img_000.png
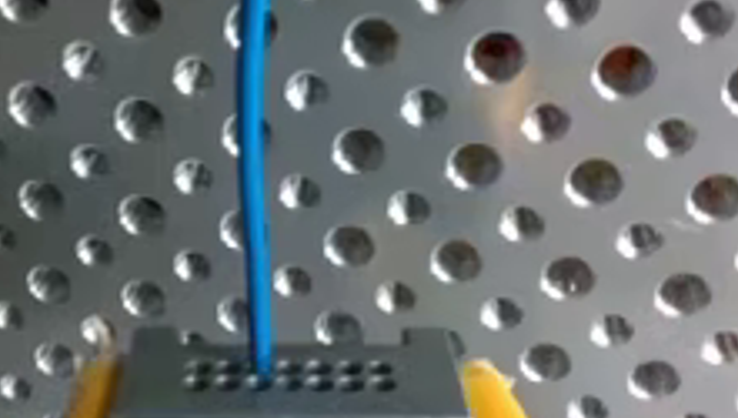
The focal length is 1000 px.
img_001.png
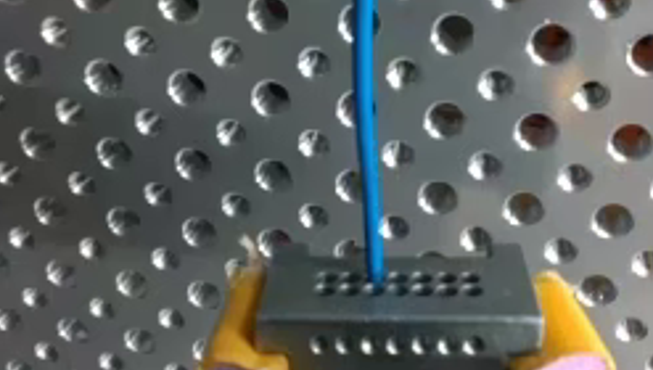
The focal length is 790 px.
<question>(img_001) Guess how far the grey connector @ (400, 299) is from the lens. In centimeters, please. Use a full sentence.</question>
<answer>Looking through the camera, the grey connector @ (400, 299) is about 11.5 cm away.</answer>
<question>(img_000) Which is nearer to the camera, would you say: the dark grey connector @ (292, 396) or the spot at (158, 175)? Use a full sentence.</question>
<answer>When the dark grey connector @ (292, 396) and the spot at (158, 175) are compared by distance to the camera, the closer is the dark grey connector @ (292, 396).</answer>
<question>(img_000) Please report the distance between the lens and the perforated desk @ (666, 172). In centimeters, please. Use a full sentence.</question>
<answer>The depth of the perforated desk @ (666, 172) is 17.5 cm.</answer>
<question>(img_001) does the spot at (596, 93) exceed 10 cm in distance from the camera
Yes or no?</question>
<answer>Yes</answer>
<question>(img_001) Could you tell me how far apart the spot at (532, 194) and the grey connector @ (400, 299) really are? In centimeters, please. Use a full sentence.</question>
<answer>A straight line from the spot at (532, 194) to the grey connector @ (400, 299) would be 7.6 cm long.</answer>
